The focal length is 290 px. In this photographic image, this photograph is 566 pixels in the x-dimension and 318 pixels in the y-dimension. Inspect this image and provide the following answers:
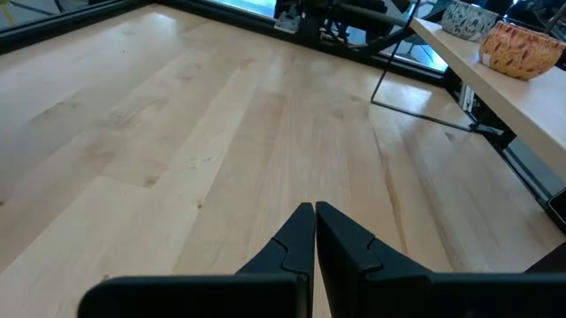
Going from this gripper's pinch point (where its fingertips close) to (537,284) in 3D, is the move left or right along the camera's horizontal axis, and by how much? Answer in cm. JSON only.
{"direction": "right", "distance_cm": 2.1}

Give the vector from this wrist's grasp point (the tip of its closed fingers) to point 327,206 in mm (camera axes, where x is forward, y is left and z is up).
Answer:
(-9, -5, 3)

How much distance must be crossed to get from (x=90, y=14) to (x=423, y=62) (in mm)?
737

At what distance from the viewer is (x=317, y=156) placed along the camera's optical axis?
0.350m

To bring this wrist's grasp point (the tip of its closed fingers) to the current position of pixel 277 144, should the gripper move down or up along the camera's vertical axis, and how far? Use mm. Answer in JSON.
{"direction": "up", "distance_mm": 40}

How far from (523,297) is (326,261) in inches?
2.30

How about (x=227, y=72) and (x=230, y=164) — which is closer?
(x=230, y=164)

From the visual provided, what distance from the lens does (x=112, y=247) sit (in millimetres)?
205

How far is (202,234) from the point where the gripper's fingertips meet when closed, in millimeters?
150

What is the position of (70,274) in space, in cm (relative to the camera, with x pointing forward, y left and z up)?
(18.5, 14.1, -7.4)

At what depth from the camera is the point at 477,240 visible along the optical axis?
0.309 metres

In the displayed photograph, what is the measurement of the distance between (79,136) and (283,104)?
25.8 cm

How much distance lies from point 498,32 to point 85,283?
38.7cm

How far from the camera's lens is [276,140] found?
35.5 cm

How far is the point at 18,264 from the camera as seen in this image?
0.182m

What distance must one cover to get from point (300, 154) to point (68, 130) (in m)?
0.243

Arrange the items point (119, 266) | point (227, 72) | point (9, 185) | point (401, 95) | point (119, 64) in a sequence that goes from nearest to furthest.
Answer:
point (119, 266)
point (9, 185)
point (119, 64)
point (227, 72)
point (401, 95)

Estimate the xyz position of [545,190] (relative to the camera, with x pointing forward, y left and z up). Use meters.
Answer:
(0.404, -0.371, -0.041)

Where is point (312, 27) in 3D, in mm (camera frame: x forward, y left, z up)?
(670, -65, 316)

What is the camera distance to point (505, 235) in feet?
1.074

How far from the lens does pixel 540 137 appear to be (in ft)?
0.551

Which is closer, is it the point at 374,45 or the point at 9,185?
the point at 9,185

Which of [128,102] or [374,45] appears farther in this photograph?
[374,45]

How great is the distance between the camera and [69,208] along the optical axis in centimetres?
22.0

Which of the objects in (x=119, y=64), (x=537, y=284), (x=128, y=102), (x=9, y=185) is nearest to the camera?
(x=537, y=284)

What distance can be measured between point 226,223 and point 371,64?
1.926ft

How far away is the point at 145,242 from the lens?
0.703 feet
